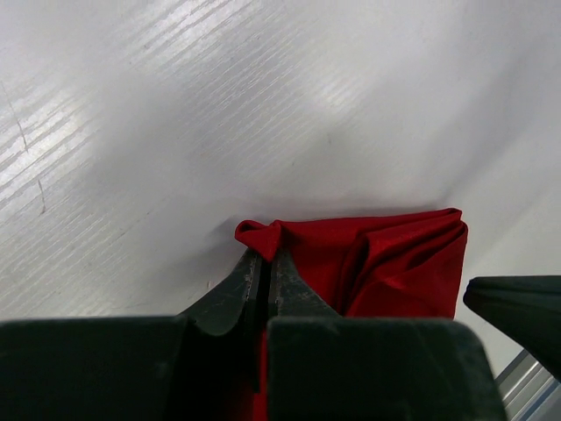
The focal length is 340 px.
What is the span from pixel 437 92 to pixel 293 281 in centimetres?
13.5

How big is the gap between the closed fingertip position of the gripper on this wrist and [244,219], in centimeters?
1.9

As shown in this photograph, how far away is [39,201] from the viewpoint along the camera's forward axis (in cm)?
11.9

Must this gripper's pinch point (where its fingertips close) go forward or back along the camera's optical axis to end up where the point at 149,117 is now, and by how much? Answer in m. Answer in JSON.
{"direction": "back", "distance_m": 0.024}

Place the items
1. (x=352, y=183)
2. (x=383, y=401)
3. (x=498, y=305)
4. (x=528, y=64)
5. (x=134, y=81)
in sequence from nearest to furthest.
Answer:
(x=383, y=401) < (x=134, y=81) < (x=498, y=305) < (x=352, y=183) < (x=528, y=64)

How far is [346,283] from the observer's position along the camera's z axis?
0.177m

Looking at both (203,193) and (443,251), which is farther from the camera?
(443,251)

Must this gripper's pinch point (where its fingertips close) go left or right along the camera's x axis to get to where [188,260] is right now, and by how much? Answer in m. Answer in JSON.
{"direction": "left", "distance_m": 0.035}

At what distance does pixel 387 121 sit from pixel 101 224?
136 mm

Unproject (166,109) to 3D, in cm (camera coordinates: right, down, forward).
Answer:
(-4.3, -3.9, 12.7)

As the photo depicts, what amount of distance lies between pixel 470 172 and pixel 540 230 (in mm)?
105

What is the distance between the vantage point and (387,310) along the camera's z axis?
188 millimetres

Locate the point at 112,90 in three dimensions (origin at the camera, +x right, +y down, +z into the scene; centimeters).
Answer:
(-5.9, -4.3, 11.8)

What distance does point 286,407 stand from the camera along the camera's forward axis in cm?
2.9

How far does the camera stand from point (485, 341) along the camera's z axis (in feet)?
0.909

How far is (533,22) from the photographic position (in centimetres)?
18.7

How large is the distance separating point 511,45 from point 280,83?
0.459 feet

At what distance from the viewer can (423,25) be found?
0.160m

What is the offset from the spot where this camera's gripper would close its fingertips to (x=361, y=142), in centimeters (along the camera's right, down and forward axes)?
(4.4, -5.2, 1.7)

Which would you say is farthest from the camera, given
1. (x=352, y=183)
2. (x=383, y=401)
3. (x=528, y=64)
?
(x=528, y=64)

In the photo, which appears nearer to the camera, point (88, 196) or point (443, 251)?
point (88, 196)

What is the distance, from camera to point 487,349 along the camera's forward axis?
28.3 centimetres

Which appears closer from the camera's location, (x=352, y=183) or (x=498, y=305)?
(x=498, y=305)

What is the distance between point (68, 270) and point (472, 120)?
213 mm

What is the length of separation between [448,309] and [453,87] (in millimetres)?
126

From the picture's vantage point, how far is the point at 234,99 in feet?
0.445

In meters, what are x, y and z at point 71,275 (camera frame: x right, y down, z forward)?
(-0.082, 0.023, 0.131)
